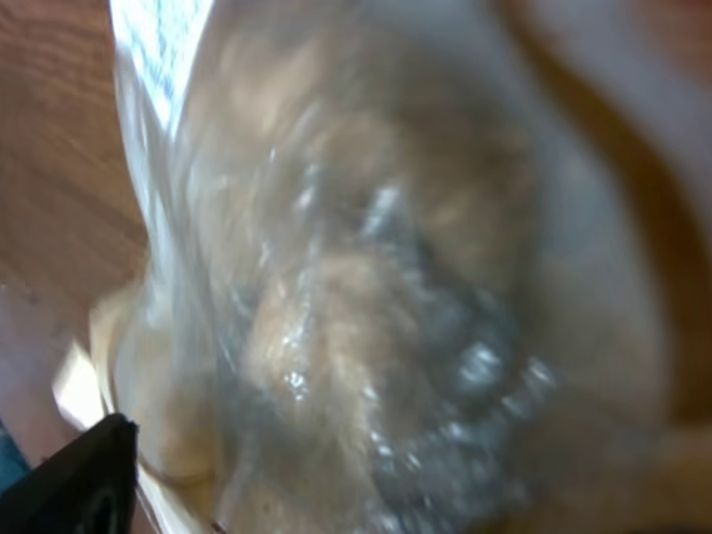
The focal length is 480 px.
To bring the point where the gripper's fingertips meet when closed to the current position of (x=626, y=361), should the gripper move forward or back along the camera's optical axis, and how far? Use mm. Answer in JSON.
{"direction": "back", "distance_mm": 18}

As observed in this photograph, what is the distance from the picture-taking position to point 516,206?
0.08 m

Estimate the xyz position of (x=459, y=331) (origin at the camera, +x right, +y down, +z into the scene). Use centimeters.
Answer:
(1.9, 1.2, 9.2)

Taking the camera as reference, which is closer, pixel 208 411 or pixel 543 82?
pixel 543 82

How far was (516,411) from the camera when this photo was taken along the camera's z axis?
0.293 ft

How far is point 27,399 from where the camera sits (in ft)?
1.07

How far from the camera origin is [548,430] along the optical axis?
87 millimetres

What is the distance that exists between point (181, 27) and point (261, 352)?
8.7 centimetres

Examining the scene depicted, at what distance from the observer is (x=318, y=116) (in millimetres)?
99

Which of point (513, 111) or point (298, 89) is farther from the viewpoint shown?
point (298, 89)

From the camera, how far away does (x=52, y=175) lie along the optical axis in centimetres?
18.9

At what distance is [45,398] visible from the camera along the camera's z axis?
0.969 ft

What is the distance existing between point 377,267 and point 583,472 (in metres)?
0.05

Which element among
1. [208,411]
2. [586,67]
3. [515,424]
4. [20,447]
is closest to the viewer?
[586,67]

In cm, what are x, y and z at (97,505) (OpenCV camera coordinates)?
(-4.2, 3.9, 7.4)

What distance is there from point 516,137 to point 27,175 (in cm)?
22.0

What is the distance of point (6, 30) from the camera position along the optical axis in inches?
7.00

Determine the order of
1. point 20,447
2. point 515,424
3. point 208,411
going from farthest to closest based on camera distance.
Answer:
1. point 20,447
2. point 208,411
3. point 515,424

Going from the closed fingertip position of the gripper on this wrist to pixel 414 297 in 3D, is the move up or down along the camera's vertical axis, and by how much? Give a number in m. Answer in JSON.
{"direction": "up", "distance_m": 0.028}

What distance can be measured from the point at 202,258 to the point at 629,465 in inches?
4.31

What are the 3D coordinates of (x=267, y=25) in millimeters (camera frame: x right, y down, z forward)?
(-19, -51, 99)

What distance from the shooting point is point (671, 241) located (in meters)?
0.07

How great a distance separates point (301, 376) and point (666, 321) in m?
0.08

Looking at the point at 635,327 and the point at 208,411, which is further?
the point at 208,411

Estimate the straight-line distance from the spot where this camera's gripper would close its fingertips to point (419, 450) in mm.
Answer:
28

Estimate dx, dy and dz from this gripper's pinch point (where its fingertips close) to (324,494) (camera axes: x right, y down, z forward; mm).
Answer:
(1, 28, 38)
